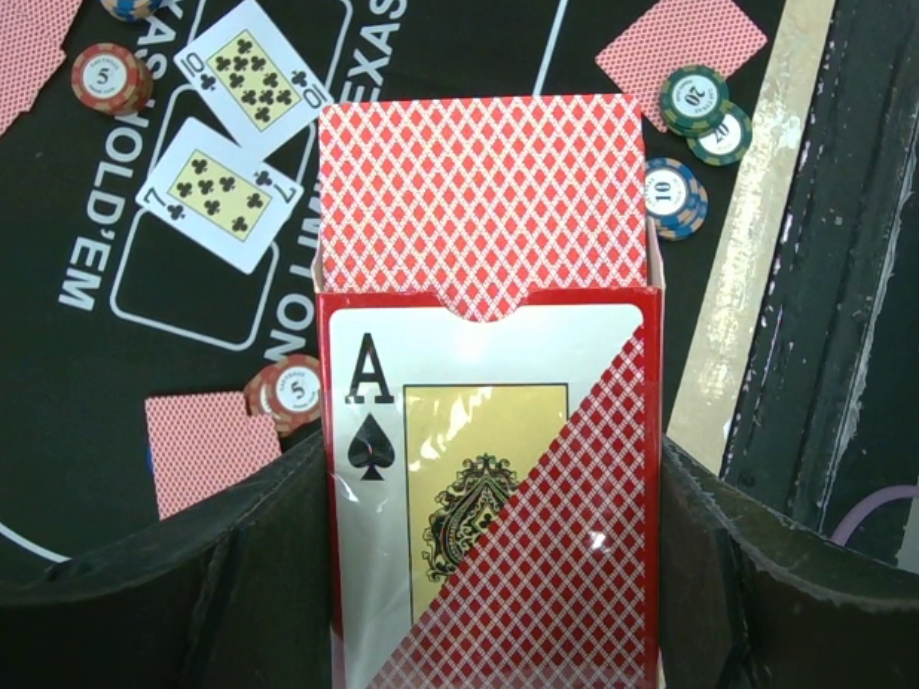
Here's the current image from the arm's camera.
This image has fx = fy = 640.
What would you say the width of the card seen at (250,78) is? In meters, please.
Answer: 0.062
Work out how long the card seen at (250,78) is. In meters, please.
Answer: 0.087
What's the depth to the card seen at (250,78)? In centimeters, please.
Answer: 39.2
